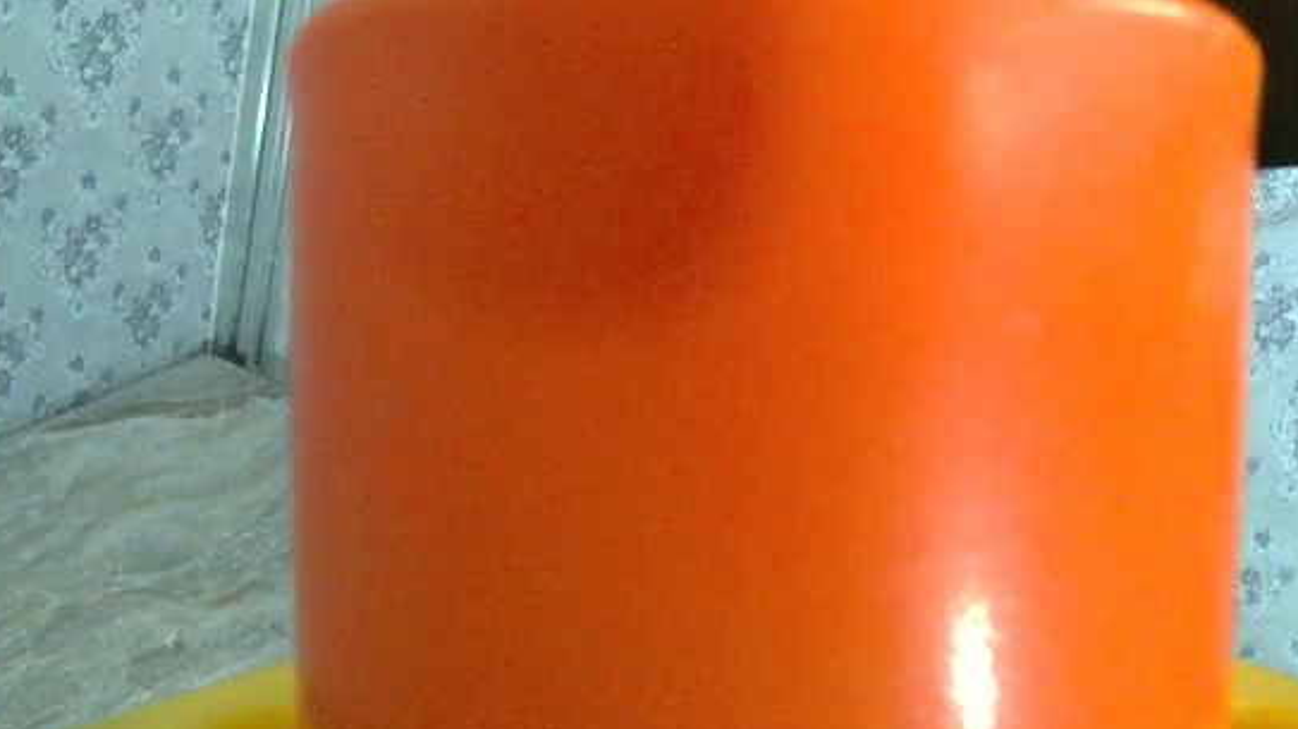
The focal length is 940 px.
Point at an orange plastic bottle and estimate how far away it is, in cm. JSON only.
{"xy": [773, 137], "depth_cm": 4.2}
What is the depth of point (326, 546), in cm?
5.3
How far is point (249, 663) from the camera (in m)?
0.467
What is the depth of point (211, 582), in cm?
50.8
